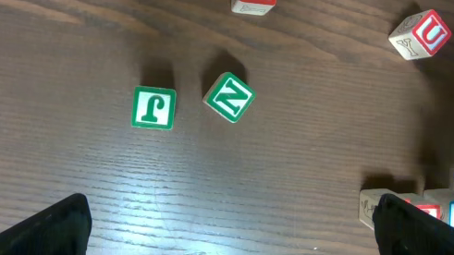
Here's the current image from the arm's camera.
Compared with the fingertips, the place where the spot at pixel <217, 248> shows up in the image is lower.
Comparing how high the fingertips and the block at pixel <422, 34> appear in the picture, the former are lower.
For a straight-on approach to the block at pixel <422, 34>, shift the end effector 6.5 in to the right and 0.6 in up.
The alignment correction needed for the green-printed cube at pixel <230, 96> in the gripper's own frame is 0.1 in to the right and 0.9 in down.
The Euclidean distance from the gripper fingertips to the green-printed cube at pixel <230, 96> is 5.5 in.
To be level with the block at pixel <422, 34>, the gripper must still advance 7.3 in.
